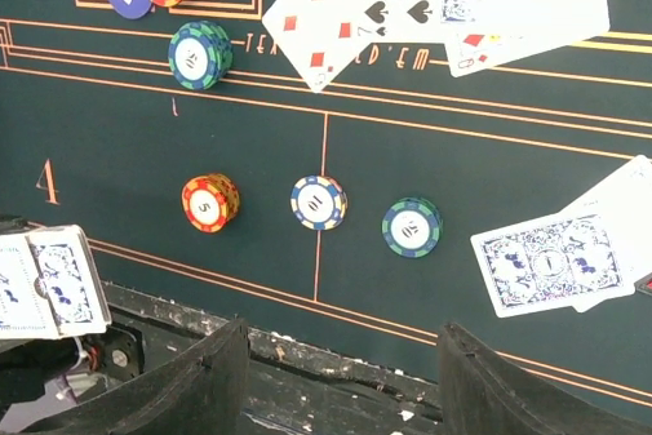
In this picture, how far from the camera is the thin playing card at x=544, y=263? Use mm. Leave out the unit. 332
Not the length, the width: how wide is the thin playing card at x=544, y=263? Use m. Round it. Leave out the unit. 0.08
